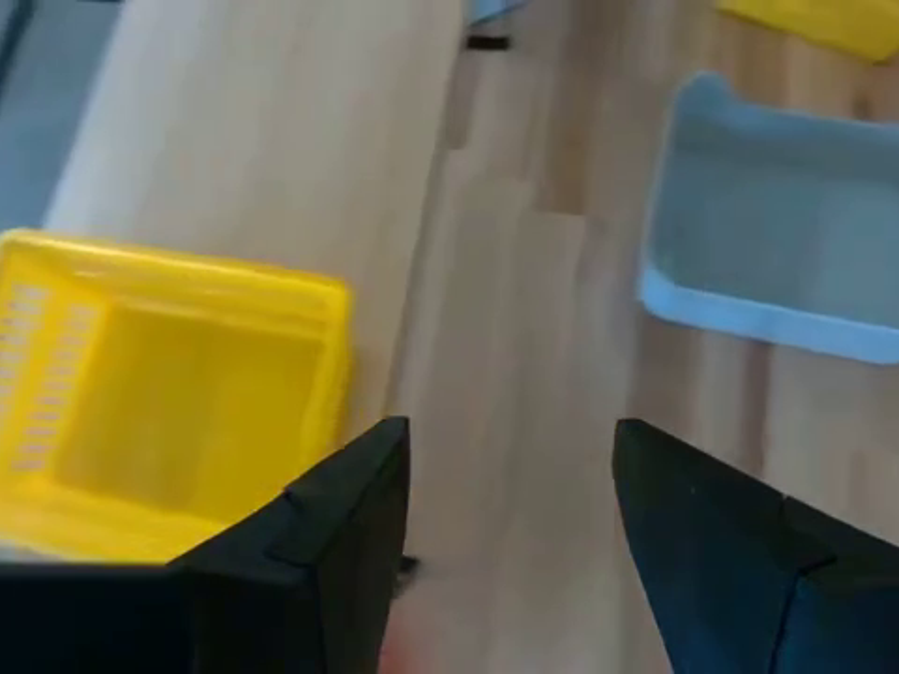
Operator: Work out how far the gripper fingertips are from the yellow basket at (133, 405). Give it in inches.
Robot: 9.1 inches
